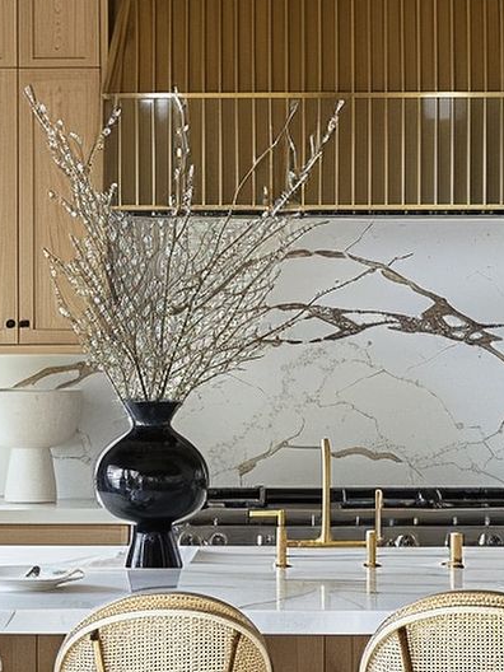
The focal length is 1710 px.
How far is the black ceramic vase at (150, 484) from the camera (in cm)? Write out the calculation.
Edges: (150, 400), (150, 569)
Actual size ≈ 37.7 cm
Size in the image = 569 - 400 = 169 px
Depth = focal length × actual size / size in the image = 1710 × 37.7 / 169 = 381.5 cm
